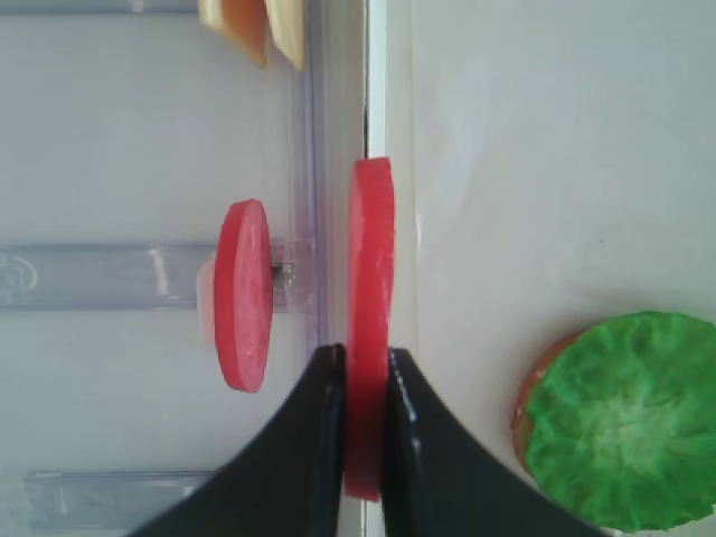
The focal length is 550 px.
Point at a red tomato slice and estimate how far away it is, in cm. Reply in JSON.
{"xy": [371, 195], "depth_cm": 10.0}
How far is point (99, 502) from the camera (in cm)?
30.3
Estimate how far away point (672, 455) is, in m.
0.278
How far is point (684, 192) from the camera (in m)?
0.266
